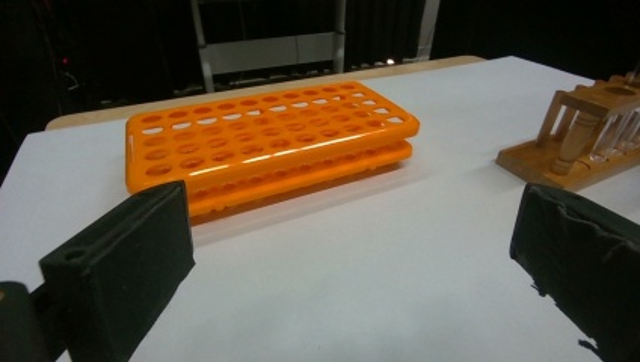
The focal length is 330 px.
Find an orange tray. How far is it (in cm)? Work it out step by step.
Location: (249, 147)
Endpoints: (126, 171), (416, 122)
Span in the image = √((416 - 126)² + (171 - 122)²) = 294 px
Actual span ≈ 23.9 cm
Depth = focal length × actual span / span in the image = 330 × 23.9 / 294 = 26.8 cm
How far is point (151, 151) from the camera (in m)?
0.253
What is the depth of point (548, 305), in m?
0.201
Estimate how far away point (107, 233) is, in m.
0.062
